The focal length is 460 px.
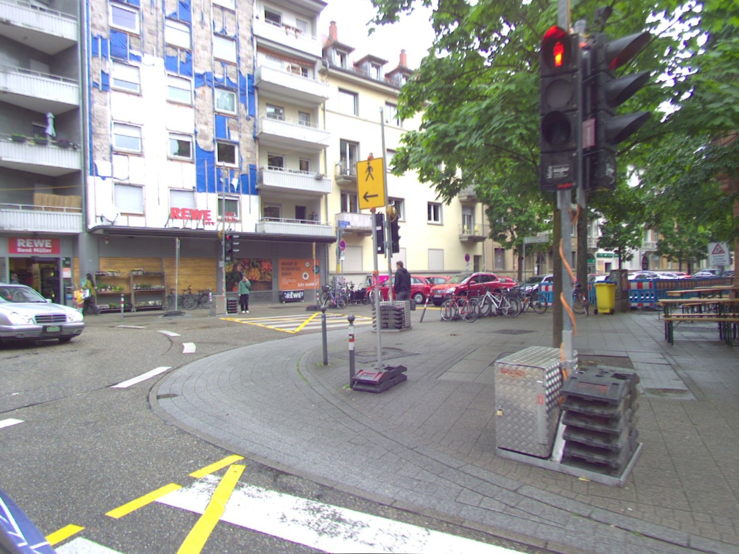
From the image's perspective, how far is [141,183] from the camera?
21730 millimetres

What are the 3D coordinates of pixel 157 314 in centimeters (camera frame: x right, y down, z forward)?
(-953, 162, 2073)

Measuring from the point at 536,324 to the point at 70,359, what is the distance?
11.3m

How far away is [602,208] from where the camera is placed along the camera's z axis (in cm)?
1992

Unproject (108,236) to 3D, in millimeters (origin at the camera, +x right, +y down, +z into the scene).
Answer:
(-10941, -1648, 19305)

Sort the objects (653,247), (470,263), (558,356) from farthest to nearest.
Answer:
(653,247) → (470,263) → (558,356)

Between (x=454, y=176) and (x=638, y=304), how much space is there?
40.3 feet

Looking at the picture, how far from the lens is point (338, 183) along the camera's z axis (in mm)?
28543

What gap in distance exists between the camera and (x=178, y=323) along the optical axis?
16.9 metres

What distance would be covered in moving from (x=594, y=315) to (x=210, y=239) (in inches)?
659

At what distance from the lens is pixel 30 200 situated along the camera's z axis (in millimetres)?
20495

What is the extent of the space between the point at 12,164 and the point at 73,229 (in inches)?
128

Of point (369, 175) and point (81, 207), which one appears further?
point (81, 207)

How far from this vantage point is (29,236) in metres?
19.8

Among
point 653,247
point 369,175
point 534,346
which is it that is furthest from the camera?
point 653,247

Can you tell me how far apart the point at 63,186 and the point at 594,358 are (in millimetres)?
23034

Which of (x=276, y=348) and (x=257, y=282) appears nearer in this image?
(x=276, y=348)

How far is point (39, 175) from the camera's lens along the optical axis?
2072cm

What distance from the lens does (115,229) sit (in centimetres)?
1913

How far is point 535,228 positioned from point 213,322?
74.4ft

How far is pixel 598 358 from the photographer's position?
7588 mm

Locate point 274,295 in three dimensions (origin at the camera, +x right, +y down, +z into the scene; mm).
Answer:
(-5341, 987, 25953)

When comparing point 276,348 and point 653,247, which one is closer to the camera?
point 276,348
